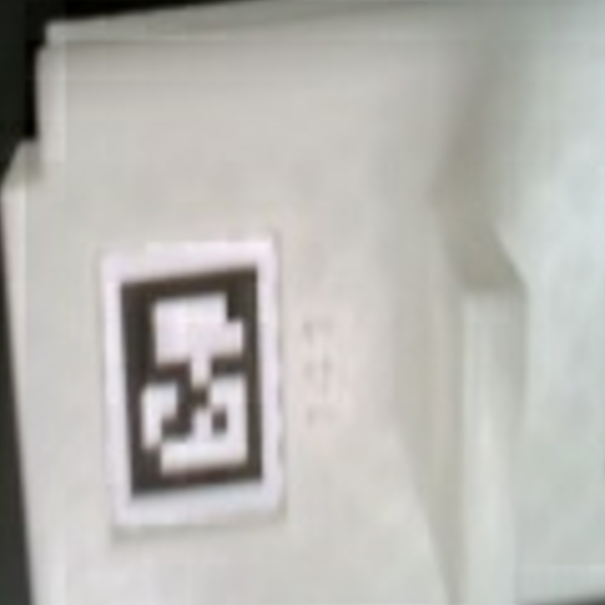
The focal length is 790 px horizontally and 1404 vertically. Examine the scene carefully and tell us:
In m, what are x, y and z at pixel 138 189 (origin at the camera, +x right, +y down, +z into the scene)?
(-0.022, -0.009, 0.108)

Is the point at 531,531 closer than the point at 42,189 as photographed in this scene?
No

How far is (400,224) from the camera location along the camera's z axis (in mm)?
114

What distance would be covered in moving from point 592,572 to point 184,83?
77 mm

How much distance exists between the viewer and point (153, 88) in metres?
0.11

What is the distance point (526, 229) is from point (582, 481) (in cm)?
2.5

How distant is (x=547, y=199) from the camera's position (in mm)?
116

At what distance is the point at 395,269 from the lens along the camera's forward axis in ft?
0.38

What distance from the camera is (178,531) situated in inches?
4.70

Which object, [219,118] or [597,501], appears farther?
[597,501]

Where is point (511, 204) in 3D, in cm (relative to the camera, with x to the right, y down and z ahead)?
(3.0, -0.8, 11.6)

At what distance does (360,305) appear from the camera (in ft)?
0.38

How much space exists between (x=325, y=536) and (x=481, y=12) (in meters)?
0.05

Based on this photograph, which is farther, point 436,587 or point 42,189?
point 436,587

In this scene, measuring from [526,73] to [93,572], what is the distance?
0.245 ft

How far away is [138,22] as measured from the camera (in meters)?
0.11

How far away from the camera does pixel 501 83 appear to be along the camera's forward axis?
0.11 meters

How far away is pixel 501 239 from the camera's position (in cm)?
11.6

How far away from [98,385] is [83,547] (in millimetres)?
15

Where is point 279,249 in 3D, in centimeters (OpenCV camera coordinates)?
(-0.3, -0.4, 11.2)
